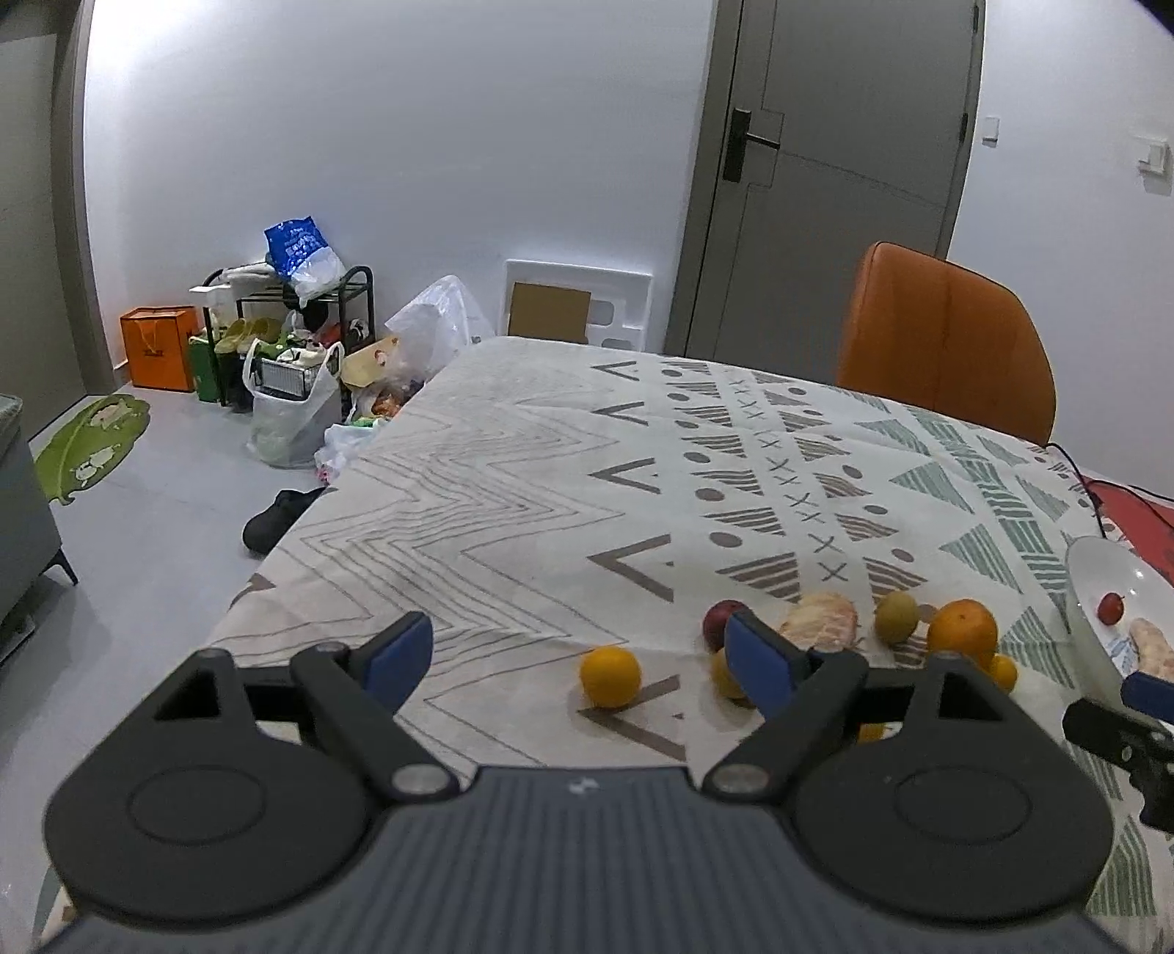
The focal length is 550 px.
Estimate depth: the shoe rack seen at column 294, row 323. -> 156.3 cm.
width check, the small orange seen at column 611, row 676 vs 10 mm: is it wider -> Yes.
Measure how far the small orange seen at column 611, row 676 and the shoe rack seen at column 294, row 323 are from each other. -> 177.7 cm.
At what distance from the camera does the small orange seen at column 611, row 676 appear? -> 20.2 cm.
